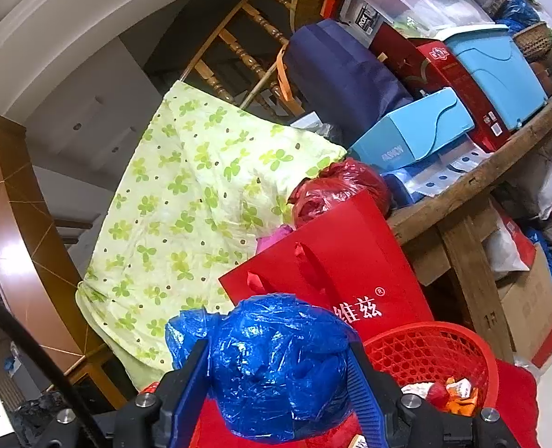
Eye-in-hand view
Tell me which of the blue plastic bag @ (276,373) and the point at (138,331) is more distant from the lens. the point at (138,331)
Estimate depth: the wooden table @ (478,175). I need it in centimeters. 48 cm
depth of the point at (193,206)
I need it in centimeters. 129 cm
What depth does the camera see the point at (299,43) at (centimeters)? 64 cm
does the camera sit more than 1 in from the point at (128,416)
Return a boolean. true
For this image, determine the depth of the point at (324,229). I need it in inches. 15 in
